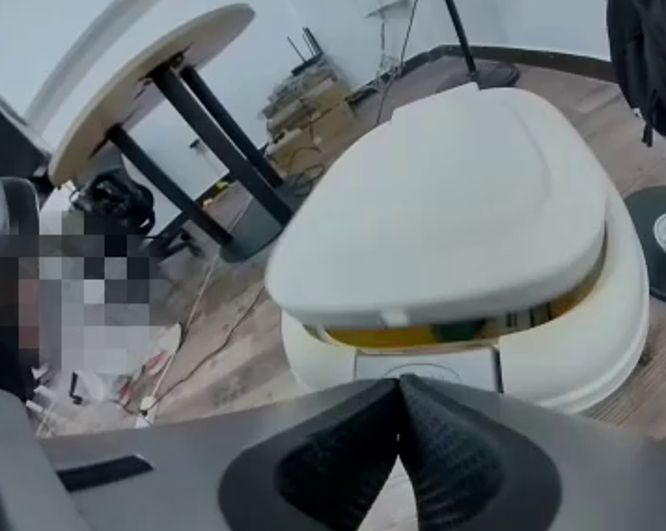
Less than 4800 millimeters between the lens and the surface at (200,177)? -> Yes
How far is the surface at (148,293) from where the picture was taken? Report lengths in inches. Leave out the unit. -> 70
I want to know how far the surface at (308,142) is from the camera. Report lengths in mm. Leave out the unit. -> 1849
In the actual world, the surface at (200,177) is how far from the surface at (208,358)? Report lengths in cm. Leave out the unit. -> 184
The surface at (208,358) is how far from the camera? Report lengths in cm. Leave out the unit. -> 106
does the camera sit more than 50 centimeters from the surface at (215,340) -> Yes
